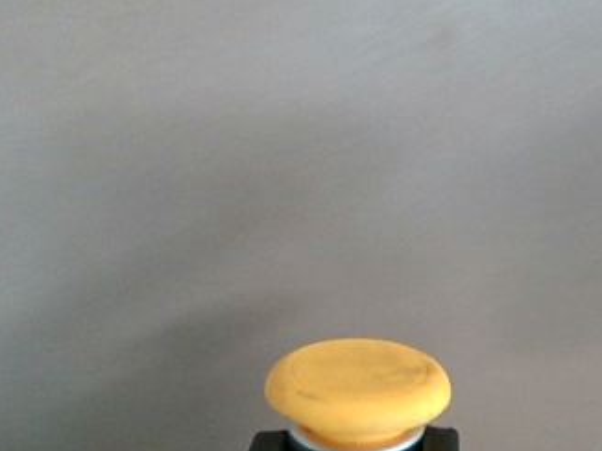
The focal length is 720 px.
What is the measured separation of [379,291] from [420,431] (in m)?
0.15

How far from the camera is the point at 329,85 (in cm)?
27.9

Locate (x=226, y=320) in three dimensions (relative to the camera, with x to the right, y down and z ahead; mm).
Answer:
(-29, 38, 298)

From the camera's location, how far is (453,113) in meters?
0.28

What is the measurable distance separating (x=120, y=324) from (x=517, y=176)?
0.561ft

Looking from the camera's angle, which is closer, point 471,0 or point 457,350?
point 471,0

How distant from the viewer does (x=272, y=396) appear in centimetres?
15.2

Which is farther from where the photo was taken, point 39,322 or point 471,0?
point 39,322

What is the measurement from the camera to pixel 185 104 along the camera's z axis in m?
0.28

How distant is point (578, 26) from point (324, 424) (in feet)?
0.67

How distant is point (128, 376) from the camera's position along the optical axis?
11.94 inches

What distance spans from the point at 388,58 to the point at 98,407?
7.22 inches

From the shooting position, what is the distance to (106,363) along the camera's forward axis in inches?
11.90

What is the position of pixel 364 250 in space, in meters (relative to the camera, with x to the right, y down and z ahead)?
(0.026, 0.010, 0.291)

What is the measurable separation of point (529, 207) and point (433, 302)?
0.06 meters

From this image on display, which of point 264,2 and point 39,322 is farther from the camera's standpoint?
point 39,322

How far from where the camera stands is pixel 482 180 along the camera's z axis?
284 millimetres

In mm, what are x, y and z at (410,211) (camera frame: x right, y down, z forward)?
(45, -6, 288)

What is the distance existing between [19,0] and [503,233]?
0.674 ft

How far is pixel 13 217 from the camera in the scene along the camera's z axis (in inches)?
11.49

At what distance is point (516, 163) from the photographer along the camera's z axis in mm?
283
